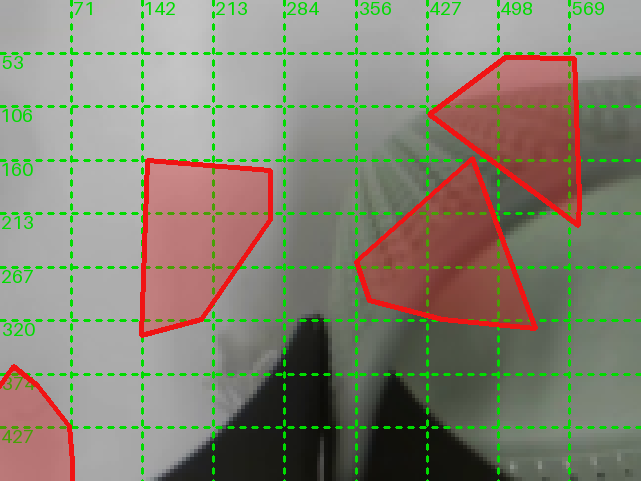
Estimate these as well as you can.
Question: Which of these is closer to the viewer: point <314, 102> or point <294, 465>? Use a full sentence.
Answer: In the depth comparison of point <314, 102> and point <294, 465>, the closer one is point <294, 465>.

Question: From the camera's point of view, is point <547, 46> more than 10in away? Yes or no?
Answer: No.

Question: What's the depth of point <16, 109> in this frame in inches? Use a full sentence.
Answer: Measured from the camera, point <16, 109> is 7.0in away.

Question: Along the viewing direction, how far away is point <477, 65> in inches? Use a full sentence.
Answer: Point <477, 65> has a depth from the camera of 7.5in.

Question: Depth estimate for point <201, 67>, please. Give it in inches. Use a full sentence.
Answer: The distance from the camera to point <201, 67> comes out to 7.1in.

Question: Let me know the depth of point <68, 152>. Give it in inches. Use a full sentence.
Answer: The estimated depth of point <68, 152> from the camera is 7.2in.

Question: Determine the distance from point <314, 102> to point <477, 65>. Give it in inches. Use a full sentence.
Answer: The vector from point <314, 102> to point <477, 65> has a length of 2.5in.

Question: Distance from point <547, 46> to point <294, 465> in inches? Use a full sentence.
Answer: The straight-line distance between point <294, 465> and point <547, 46> is 7.3in.

